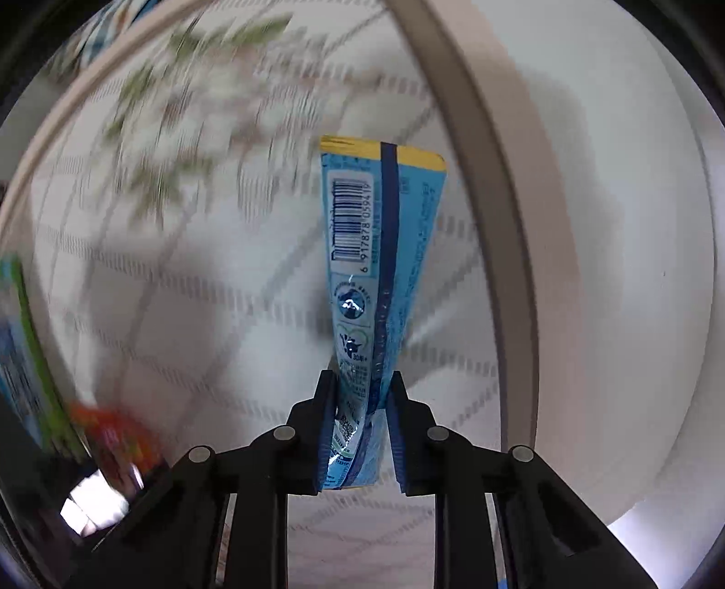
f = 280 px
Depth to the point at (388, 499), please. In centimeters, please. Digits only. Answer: 12.3
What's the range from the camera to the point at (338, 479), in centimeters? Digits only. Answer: 10.5
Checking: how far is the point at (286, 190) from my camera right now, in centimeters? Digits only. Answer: 9.2
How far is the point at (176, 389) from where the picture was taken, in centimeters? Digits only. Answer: 11.0
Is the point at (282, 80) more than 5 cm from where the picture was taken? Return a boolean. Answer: true
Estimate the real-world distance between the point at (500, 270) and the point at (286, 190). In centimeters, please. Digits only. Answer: 8.3
